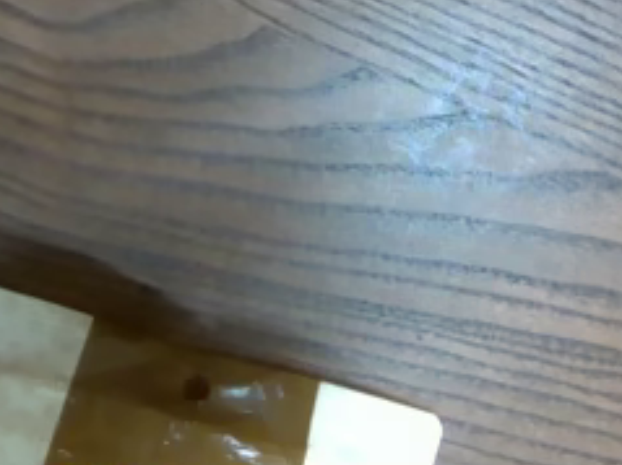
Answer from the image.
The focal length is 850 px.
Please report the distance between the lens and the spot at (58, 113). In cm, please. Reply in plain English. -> The spot at (58, 113) sits about 24.4 centimeters away.
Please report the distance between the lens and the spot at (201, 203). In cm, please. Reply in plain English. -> The spot at (201, 203) sits about 25.2 centimeters away.
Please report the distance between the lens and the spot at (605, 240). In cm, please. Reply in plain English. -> The spot at (605, 240) sits about 26.5 centimeters away.
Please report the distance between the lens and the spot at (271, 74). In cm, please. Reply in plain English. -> The spot at (271, 74) sits about 24.8 centimeters away.
